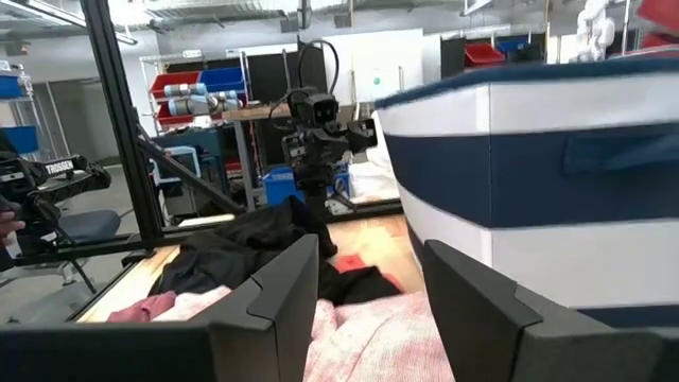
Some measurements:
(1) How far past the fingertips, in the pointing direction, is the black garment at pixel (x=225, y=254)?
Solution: 291 millimetres
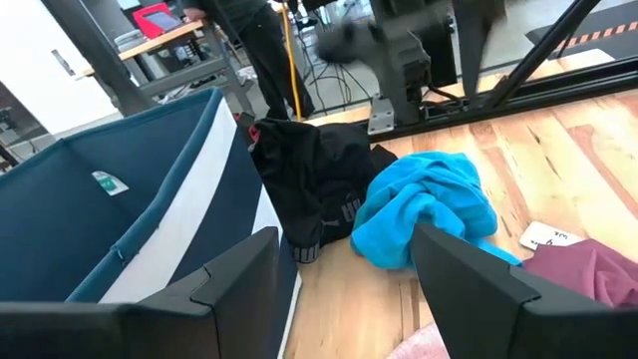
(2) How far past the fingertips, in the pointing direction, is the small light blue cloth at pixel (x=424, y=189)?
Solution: 221 millimetres
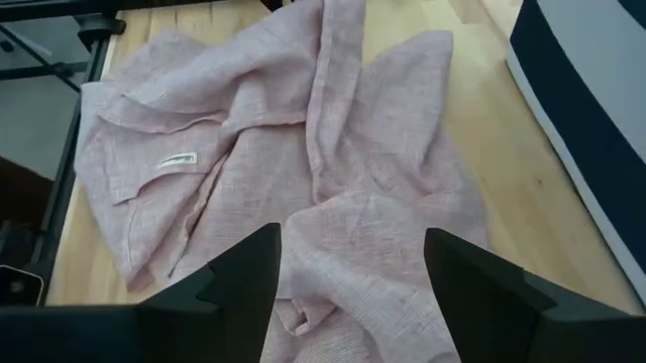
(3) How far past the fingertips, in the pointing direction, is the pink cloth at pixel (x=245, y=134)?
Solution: 204 millimetres
